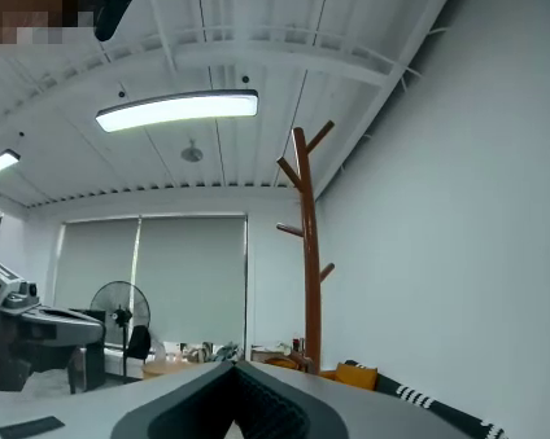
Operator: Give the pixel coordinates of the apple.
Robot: not found
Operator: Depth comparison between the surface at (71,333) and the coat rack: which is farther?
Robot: the coat rack
